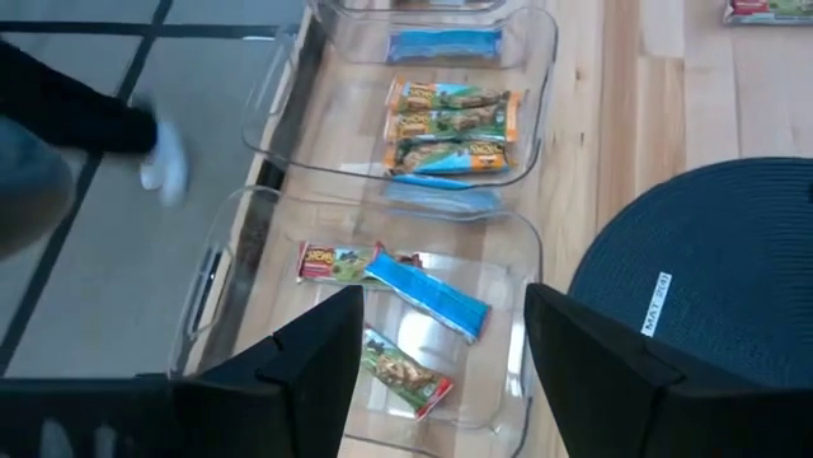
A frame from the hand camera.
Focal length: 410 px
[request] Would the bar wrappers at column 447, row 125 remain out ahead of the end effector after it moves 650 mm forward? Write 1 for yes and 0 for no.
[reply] 0
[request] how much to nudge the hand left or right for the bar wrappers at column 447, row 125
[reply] Right: 27 mm
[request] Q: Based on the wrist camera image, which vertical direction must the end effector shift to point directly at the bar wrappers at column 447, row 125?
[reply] Up
